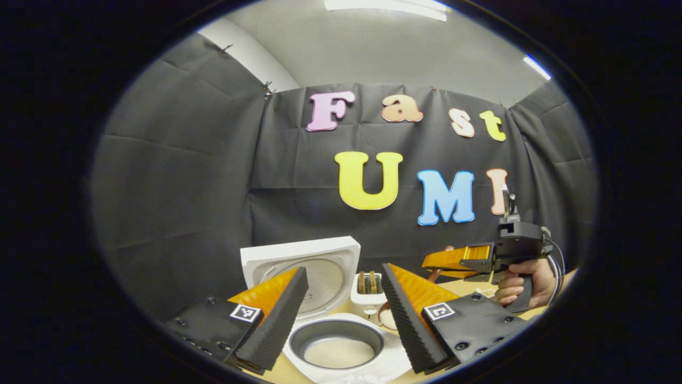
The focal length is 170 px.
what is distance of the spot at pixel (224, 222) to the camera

About 69.3 cm

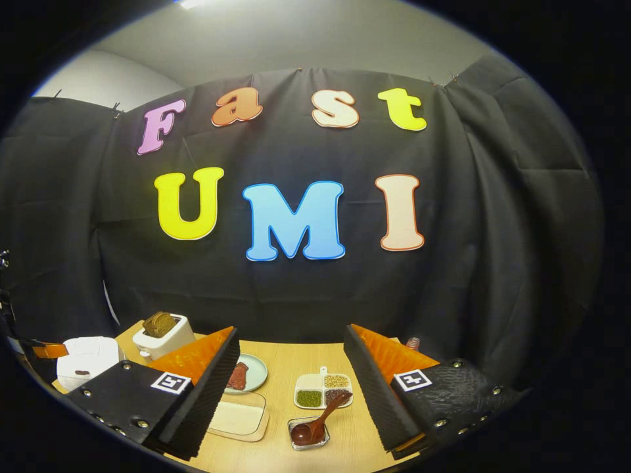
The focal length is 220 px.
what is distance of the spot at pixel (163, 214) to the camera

About 66.5 cm

